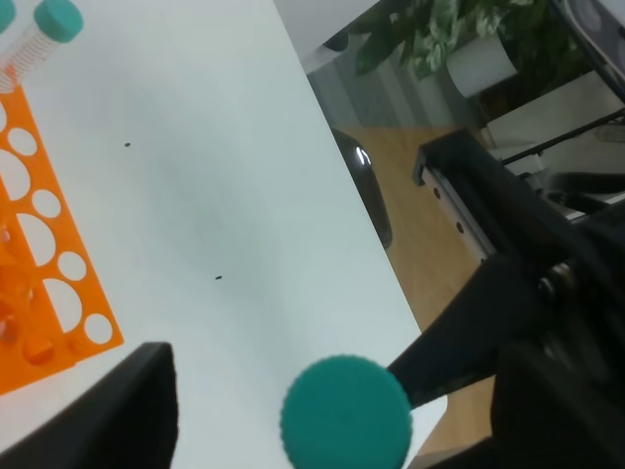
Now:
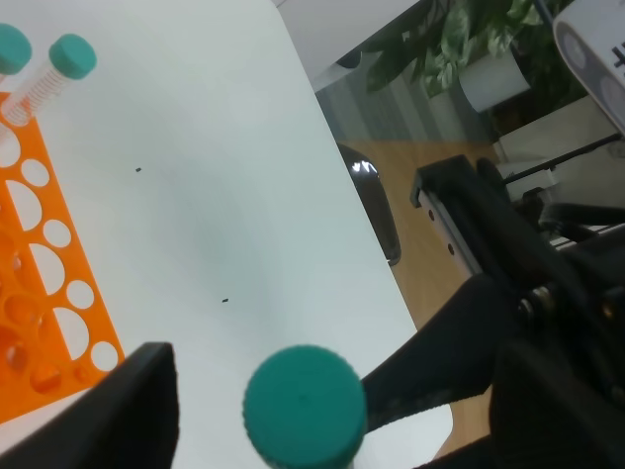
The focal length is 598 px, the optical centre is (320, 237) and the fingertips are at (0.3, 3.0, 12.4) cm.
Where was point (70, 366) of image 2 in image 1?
[64, 338]
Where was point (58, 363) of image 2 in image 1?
[51, 336]
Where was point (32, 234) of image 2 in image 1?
[19, 204]
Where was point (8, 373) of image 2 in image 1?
[0, 347]
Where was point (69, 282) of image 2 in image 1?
[60, 253]
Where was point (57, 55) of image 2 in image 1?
[42, 16]
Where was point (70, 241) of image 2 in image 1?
[60, 212]
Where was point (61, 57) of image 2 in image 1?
[46, 18]
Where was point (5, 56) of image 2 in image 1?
out of view
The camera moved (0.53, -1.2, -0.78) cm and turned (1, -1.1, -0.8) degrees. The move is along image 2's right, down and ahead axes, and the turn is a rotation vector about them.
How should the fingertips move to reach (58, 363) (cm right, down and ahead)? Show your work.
In image 1: (51, 336)
Lens distortion: small
Without the rotation = (51, 336) rotated by (-1, 1.1, 0.8) degrees = (62, 342)
Disparity in y = 342 - 363 = -21 px
Pixels from centre = 342 - 237 = 105 px
Depth = (focal length * move down - pixels from centre * move ahead) / disparity = (598 * (-1.2) - 105 * (-0.78)) / (-21) = (-717.6 - (-81.9)) / (-21) = -635.7 / (-21) = 30.3 cm
Right of the camera: about -13.1 cm
Down from the camera: about 6.3 cm
Offset = (right, down, depth) - fingertips = (-13.1, 6.3, 30.3) - (0.3, 3.0, 12.4) = (-13.4, 3.3, 17.9) cm
Between the fingers? no
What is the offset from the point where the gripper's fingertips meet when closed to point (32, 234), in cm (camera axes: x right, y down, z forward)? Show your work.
In image 1: (19, 204)
Lens distortion: small
Without the rotation = (19, 204) rotated by (-1, 1.1, 0.8) degrees = (34, 211)
Disparity in y = 211 - 234 = -23 px
Pixels from centre = 211 - 237 = -26 px
Depth = (focal length * move down - pixels from centre * move ahead) / disparity = (598 * (-1.2) - (-26) * (-0.78)) / (-23) = (-717.6 - 20.28) / (-23) = -737.88 / (-23) = 32.1 cm
Right of the camera: about -15.3 cm
Down from the camera: about -0.1 cm
Offset = (right, down, depth) - fingertips = (-15.3, -0.1, 32.1) - (0.3, 3.0, 12.4) = (-15.6, -3.1, 19.7) cm
Between the fingers? no
